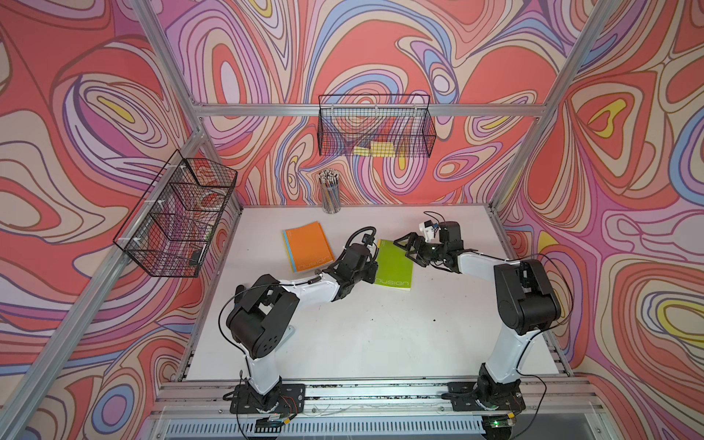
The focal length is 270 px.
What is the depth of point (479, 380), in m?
0.683
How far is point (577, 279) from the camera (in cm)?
80.1
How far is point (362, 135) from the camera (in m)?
1.009
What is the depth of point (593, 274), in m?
0.747
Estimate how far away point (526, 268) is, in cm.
56.9
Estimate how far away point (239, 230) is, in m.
1.157
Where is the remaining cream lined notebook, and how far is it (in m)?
(307, 246), 1.055 m
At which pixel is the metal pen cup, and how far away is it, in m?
(330, 186), 1.089 m
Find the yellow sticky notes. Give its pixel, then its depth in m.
(383, 150), 0.841 m
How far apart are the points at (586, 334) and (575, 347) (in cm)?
7.8
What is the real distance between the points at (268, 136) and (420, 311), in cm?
83.5
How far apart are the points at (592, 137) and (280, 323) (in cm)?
94.5
